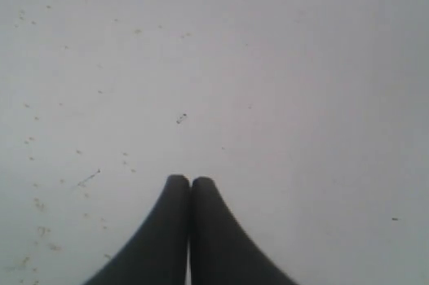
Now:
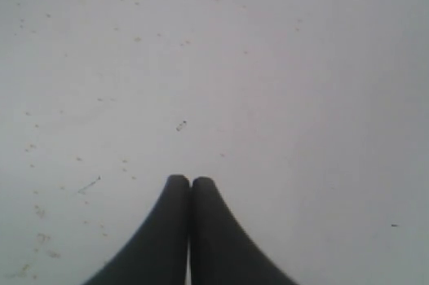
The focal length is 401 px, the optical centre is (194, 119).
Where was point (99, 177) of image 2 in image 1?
[98, 170]
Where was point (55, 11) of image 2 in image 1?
[54, 3]
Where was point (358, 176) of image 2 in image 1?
[358, 170]
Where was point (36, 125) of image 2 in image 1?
[35, 118]
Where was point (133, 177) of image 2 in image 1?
[133, 171]
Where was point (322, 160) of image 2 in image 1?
[322, 153]
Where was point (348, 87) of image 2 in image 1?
[349, 81]
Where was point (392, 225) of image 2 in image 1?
[392, 218]
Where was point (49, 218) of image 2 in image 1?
[48, 211]
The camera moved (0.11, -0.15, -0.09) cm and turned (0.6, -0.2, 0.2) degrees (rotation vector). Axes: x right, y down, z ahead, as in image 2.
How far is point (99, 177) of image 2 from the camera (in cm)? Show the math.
In image 1: (98, 170)
Lens distortion: small
Without the rotation = (98, 170) rotated by (-0.6, 0.2, -0.2) degrees = (100, 175)
Disparity in y = 175 - 177 = -2 px, too small to triangulate
Depth ≈ 24.1 cm
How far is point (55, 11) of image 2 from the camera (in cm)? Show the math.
In image 1: (54, 3)
Lens distortion: small
Without the rotation = (54, 3) rotated by (-0.6, 0.2, -0.2) degrees = (56, 8)
Disparity in y = 8 - 11 = -3 px, too small to triangulate
Depth ≈ 25.6 cm
